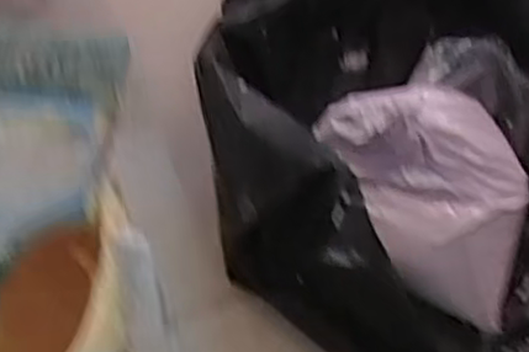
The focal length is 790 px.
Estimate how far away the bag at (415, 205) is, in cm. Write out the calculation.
Opposite edges: (357, 93), (498, 331)
Actual size ≈ 16.9 cm
Size in pixels = √((498 - 357)² + (331 - 93)²) = 277 px
Distance = focal length × actual size / size in pixels = 790 × 16.9 / 277 = 48.2 cm
